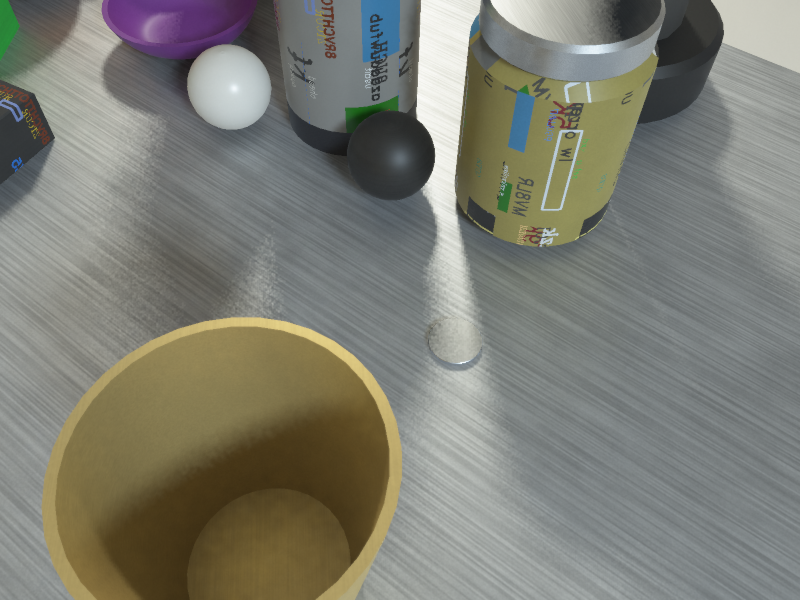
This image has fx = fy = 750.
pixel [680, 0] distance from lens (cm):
35.3
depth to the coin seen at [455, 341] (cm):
30.2
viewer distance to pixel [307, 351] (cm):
20.5
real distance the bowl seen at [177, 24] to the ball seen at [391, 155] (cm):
18.4
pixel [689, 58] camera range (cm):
35.9
